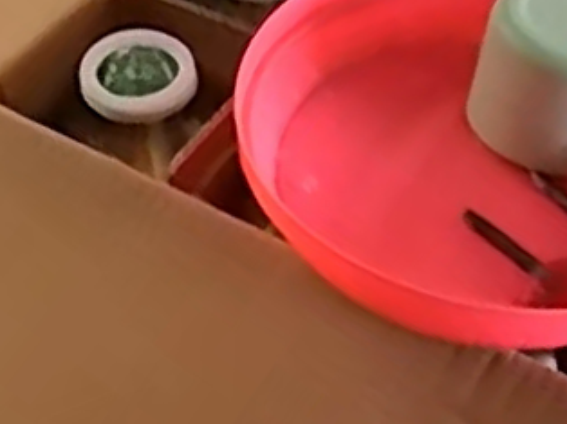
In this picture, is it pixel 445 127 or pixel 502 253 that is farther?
pixel 445 127

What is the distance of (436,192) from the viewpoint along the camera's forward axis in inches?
20.26

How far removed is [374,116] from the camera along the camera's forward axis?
548mm

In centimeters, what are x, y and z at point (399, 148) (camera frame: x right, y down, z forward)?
(5.7, -3.1, 53.4)

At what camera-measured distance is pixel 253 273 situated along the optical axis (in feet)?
1.625

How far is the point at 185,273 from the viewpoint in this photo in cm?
50.5

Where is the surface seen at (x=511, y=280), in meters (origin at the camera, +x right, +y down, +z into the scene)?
(0.099, 0.030, 0.470)

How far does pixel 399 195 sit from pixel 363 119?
0.052m

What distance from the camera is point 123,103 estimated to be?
56.9cm

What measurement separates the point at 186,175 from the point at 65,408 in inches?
4.89

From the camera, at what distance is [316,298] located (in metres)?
0.483

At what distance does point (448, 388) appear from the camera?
0.458 meters

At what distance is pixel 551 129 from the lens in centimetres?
49.7

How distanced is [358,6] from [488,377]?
0.694 feet

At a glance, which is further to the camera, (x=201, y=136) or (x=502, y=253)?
(x=201, y=136)

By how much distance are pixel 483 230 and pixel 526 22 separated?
9.8 centimetres

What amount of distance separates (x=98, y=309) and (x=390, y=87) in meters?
0.185

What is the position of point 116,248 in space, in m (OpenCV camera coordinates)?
(-0.078, 0.017, 0.513)

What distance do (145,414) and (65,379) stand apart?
0.041m

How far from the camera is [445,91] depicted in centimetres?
55.9
